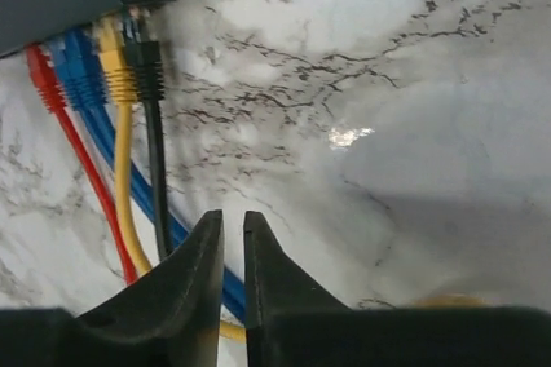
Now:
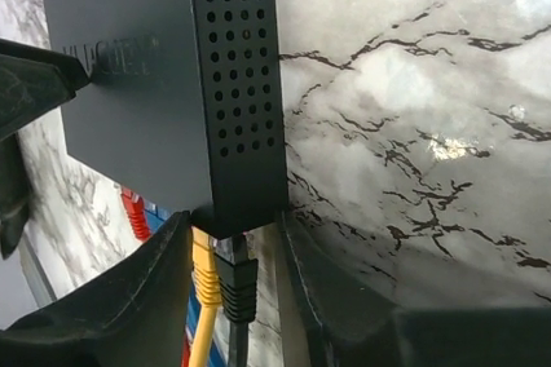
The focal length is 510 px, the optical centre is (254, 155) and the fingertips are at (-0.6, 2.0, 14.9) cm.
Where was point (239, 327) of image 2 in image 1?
[152, 104]
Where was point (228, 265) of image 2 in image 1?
[135, 43]
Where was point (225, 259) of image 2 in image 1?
[132, 38]
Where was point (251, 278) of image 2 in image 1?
[155, 59]
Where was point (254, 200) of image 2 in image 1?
out of view
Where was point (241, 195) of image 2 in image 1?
out of view
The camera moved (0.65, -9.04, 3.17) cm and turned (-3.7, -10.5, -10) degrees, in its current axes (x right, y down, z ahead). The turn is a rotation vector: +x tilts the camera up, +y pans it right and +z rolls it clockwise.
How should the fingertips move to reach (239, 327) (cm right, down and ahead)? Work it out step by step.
Same point in image 1: (152, 104)
Lens distortion: small
With the camera's turn undone = (152, 104) rotated by (3.7, 10.5, 10) degrees = (259, 63)
Parallax in y = 63 − 327 = -264 px
Pixels from centre = 63 − 155 = -92 px
Depth = (focal length × move down − pixels from centre × move ahead) / parallax = (510 × (-9.04) − (-92) × 3.17) / (-264) = (-4610.4 − (-291.64)) / (-264) = -4318.76 / (-264) = 16.4 cm
Right of the camera = (x − centre x) × depth / focal length = (239 − 254) × 16.4 / 510 = -0.5 cm
Down from the camera = (y − centre y) × depth / focal length = (327 − 155) × 16.4 / 510 = 5.5 cm
From the fingertips = (right, down, depth) − fingertips = (-0.5, 5.5, 16.4) − (-0.6, 2.0, 14.9) = (0.1, 3.5, 1.5) cm
Would closing now pinch that exact spot? no
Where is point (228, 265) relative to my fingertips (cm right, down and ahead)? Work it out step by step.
Same point in image 1: (135, 43)
Lens distortion: small
With the camera's turn undone = (135, 43) rotated by (3.7, 10.5, 10) degrees = (253, 0)
Parallax in y = 0 − 265 = -265 px
Pixels from centre = 0 − 155 = -155 px
Depth = (focal length × move down − pixels from centre × move ahead) / parallax = (510 × (-9.04) − (-155) × 3.17) / (-265) = (-4610.4 − (-491.35)) / (-265) = -4119.05 / (-265) = 15.5 cm
Right of the camera = (x − centre x) × depth / focal length = (228 − 254) × 15.5 / 510 = -0.8 cm
Down from the camera = (y − centre y) × depth / focal length = (265 − 155) × 15.5 / 510 = 3.3 cm
From the fingertips = (right, down, depth) − fingertips = (-0.8, 3.3, 15.5) − (-0.6, 2.0, 14.9) = (-0.2, 1.3, 0.6) cm
Would closing now pinch that exact spot? maybe
